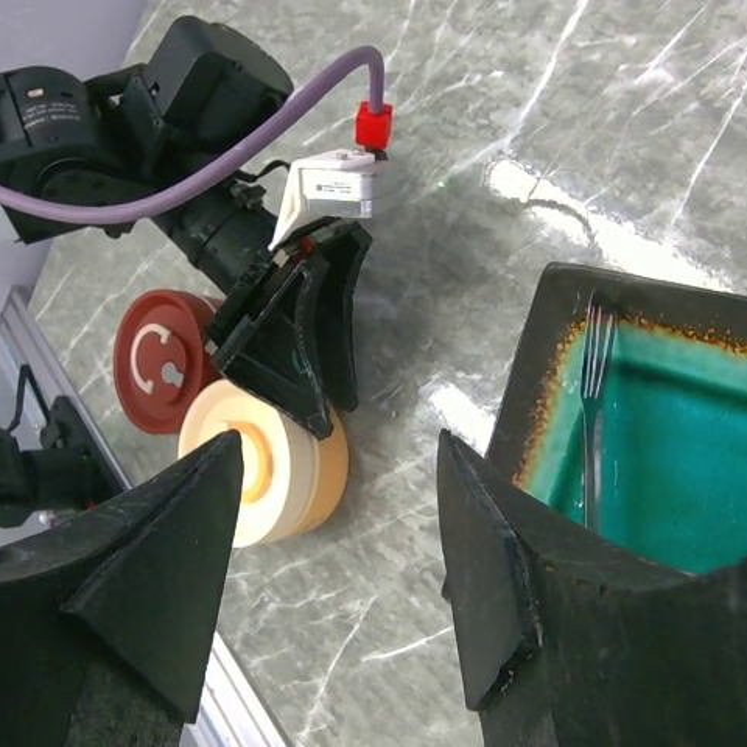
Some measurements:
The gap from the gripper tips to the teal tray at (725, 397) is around 23.2 cm.
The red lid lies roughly 36.0 cm from the fingertips.
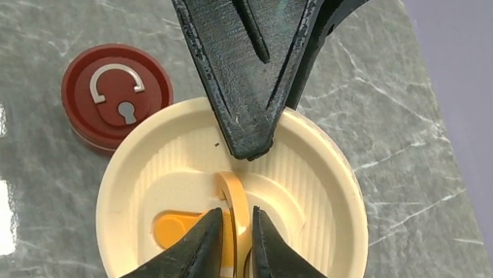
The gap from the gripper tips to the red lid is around 31.7 cm.
